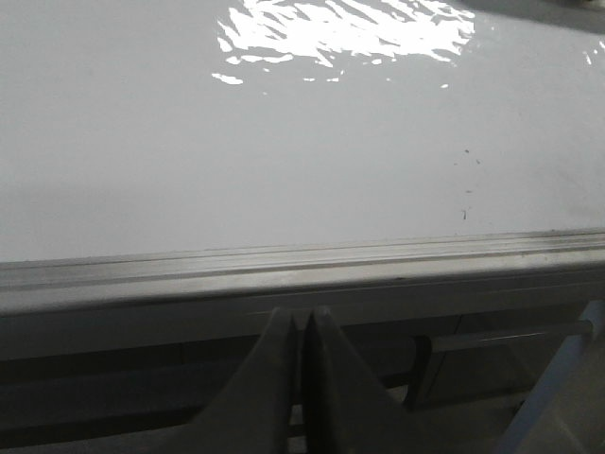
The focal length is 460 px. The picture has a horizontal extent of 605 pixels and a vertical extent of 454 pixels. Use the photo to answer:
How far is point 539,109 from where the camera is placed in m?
0.247

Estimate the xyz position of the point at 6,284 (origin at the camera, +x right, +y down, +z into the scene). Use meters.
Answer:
(-0.106, 0.027, 0.168)

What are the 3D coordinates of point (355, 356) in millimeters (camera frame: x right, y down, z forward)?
(10, 28, 89)

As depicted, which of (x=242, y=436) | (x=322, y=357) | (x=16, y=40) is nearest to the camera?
(x=242, y=436)

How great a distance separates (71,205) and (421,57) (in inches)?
6.91

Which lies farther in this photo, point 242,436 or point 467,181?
point 467,181

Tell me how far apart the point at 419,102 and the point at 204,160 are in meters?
0.109

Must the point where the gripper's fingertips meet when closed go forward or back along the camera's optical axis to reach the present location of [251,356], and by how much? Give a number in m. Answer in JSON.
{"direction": "back", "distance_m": 0.030}

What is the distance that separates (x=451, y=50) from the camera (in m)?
0.239

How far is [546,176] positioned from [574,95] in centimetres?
5.0

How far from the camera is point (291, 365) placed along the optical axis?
8.5 centimetres

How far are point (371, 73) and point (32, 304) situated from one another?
17.4 cm

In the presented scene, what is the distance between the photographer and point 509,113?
243mm

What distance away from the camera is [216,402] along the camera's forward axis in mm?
72

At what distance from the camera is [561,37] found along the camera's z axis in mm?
256

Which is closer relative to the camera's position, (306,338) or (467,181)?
(306,338)

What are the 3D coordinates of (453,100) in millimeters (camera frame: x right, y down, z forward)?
(76, -54, 236)

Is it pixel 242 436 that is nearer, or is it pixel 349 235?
pixel 242 436

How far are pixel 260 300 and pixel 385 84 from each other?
0.120 m

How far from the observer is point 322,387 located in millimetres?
83

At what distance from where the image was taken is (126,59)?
0.658 ft

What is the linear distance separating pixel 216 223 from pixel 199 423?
5.48 inches

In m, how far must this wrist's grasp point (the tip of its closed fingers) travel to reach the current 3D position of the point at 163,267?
0.089

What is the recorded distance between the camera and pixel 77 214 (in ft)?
0.619

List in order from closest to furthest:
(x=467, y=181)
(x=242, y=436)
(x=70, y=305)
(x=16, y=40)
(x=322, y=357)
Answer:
1. (x=242, y=436)
2. (x=322, y=357)
3. (x=70, y=305)
4. (x=16, y=40)
5. (x=467, y=181)

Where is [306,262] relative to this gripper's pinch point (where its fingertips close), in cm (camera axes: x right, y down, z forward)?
(0.2, -0.9, 9.1)

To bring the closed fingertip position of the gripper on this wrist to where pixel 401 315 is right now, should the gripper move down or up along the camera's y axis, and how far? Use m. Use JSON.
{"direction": "down", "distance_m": 0.021}
